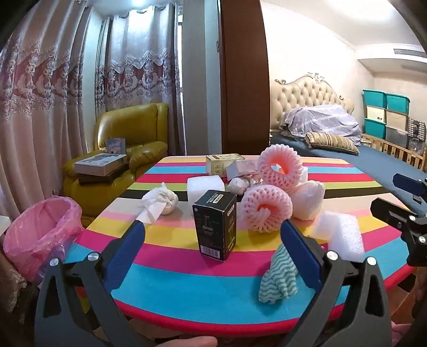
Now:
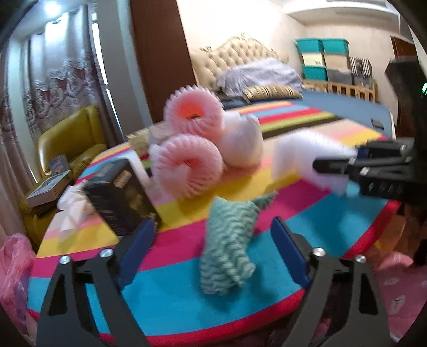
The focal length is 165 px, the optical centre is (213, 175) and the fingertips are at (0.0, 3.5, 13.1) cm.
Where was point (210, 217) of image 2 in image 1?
[279, 252]
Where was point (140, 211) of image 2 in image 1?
[230, 234]
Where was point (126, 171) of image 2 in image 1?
[233, 204]
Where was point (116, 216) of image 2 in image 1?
[212, 233]
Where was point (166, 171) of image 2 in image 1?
[253, 210]
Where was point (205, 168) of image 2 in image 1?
[279, 215]
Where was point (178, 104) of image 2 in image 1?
[271, 157]
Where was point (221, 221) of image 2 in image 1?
[287, 257]
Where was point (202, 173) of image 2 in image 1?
[276, 218]
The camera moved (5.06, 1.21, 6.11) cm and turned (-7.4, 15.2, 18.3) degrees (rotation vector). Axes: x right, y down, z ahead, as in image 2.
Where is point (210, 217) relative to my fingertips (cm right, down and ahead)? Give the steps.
Match in image 1: (279, 252)
Lens distortion: too large to triangulate
Depth ≈ 12.1 cm
Right of the camera = (x - centre x) * depth / focal length = (210 - 213) * 12.1 / 165 = -0.2 cm
Down from the camera = (y - centre y) * depth / focal length = (217 - 175) * 12.1 / 165 = 3.1 cm
From the fingertips = (right, down, depth) - fingertips = (-0.2, 3.1, 12.1) - (0.0, 3.5, 13.1) = (-0.2, -0.4, -1.0) cm
Between the fingers? yes
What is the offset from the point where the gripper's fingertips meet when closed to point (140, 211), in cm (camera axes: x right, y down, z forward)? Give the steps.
Match in image 1: (230, 234)
Lens distortion: too large to triangulate
Depth ≈ 13.1 cm
Right of the camera ≈ -6.3 cm
Down from the camera ≈ 3.1 cm
From the fingertips = (right, down, depth) - fingertips = (-6.3, 3.1, 13.1) - (0.0, 3.5, 13.1) = (-6.3, -0.4, 0.0) cm
Between the fingers? no
